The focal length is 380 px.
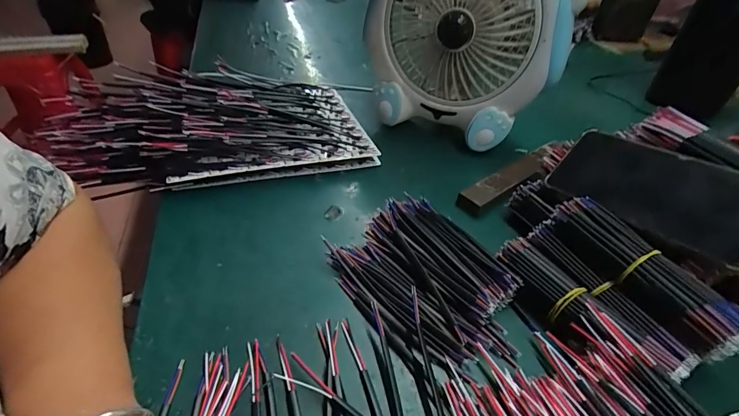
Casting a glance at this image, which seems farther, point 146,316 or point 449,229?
point 449,229

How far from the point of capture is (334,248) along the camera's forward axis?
355mm

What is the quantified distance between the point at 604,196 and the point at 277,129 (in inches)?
14.21

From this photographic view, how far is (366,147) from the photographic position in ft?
1.581

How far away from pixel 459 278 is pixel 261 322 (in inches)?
6.57

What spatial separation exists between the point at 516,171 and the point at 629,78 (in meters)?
0.520

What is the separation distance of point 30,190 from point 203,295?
0.449ft

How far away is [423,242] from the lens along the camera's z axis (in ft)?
1.175

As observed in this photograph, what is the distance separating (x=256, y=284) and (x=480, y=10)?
0.362 meters

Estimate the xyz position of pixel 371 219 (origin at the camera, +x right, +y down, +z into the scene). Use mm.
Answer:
(2, 12, 389)

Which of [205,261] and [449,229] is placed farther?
[449,229]

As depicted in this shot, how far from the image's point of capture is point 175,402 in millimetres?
254

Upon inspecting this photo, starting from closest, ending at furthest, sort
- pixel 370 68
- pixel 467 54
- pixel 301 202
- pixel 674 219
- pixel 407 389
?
pixel 407 389 → pixel 674 219 → pixel 301 202 → pixel 467 54 → pixel 370 68

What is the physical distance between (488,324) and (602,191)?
16.8 centimetres

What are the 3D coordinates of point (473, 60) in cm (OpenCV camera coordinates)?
(14.3, -20.3, 52.8)

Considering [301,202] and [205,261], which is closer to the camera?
[205,261]

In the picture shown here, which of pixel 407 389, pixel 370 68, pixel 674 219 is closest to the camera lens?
pixel 407 389

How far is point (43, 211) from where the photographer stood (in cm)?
25.3

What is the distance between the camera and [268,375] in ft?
0.867

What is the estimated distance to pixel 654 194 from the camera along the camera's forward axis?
323mm

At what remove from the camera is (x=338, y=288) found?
0.333 metres

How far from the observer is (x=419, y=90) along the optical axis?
1.789 ft

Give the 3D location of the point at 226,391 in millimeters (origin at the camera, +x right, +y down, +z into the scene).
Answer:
(-96, 124, 258)
